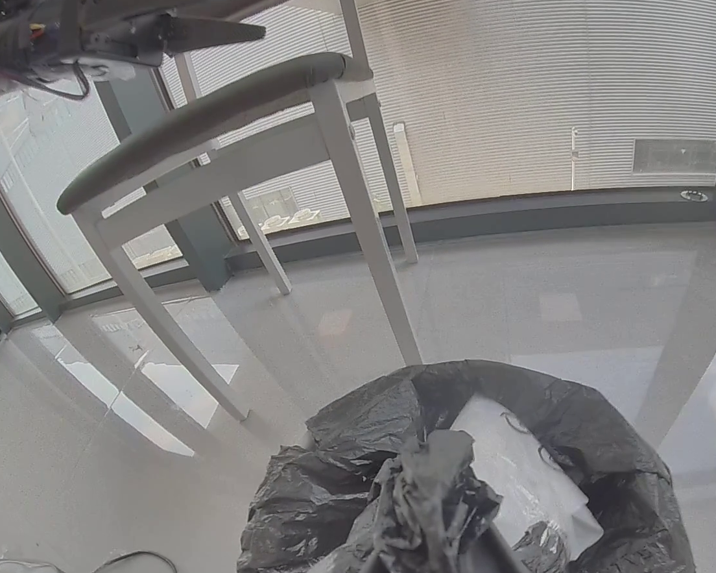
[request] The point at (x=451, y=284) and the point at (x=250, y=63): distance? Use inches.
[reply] 28.5 inches
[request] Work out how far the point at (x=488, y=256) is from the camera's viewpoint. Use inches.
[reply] 27.8 inches
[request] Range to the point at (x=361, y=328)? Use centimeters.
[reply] 66.2 centimeters
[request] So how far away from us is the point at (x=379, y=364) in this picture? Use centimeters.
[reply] 56.9 centimeters
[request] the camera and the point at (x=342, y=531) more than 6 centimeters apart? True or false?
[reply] True
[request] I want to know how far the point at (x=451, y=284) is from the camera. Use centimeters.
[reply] 67.1 centimeters
